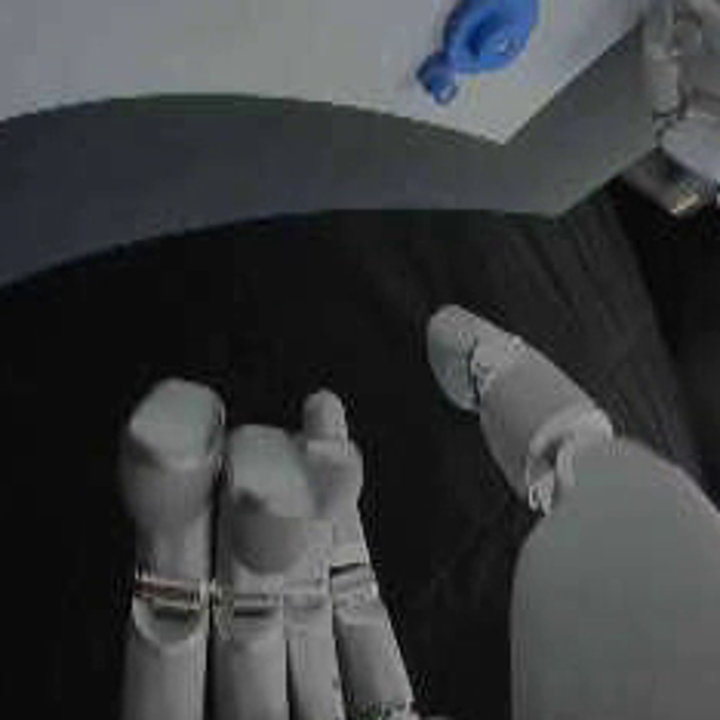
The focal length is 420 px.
[INFO] nearer the camera, the point at (118, 93) or the point at (518, 272): the point at (118, 93)
[INFO] nearer the camera, the point at (441, 32) or the point at (690, 410): the point at (441, 32)
[INFO] nearer the camera, the point at (293, 66) or the point at (432, 81): the point at (293, 66)
[INFO] the point at (367, 47) z distance from camera: 212 mm
